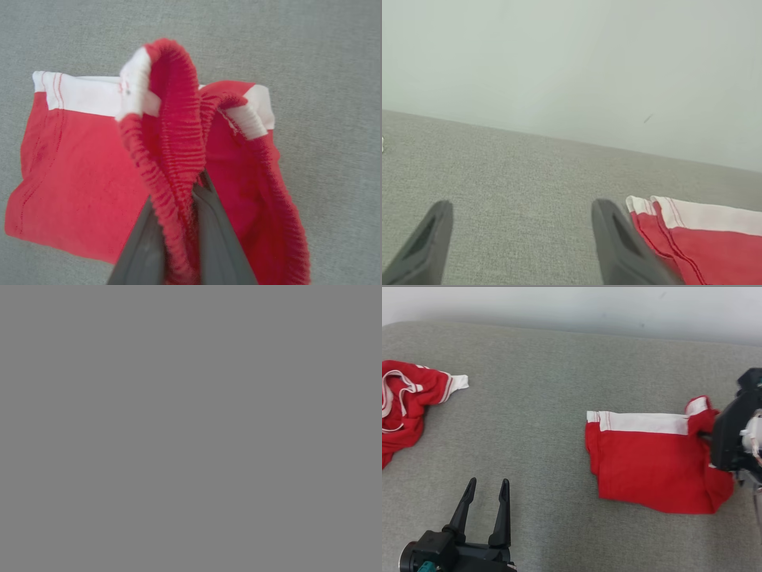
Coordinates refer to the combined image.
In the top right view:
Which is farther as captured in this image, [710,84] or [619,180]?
[710,84]

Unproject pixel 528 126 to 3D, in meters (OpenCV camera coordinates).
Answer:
(-0.075, -0.026, 0.610)

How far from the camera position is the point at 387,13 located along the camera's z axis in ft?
1.66

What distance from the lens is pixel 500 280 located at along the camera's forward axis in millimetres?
206

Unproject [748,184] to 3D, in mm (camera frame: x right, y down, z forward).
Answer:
(215, 53, 457)

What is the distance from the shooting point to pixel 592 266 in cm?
23.7

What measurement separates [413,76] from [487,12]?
0.15m

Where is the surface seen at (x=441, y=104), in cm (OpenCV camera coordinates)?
(-21.6, -6.5, 57.0)

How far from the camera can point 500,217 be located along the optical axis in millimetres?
259

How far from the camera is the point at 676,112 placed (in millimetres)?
640

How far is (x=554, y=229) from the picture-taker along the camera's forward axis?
263mm

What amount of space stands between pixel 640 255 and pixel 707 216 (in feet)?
0.88

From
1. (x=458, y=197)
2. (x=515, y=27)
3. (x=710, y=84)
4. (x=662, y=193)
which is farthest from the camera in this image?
(x=710, y=84)

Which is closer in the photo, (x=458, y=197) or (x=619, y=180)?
(x=458, y=197)

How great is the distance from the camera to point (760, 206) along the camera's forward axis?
15.50 inches

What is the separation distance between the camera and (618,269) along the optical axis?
81 mm

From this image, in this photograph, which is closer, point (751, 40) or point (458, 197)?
point (458, 197)

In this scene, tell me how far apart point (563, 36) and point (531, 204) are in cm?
34.7

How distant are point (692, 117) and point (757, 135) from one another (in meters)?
0.13

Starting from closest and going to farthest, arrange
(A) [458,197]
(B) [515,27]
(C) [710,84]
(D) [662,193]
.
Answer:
(A) [458,197]
(D) [662,193]
(B) [515,27]
(C) [710,84]

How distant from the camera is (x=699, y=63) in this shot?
611 millimetres

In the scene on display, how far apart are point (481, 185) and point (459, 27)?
1.083 ft

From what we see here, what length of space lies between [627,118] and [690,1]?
189 mm
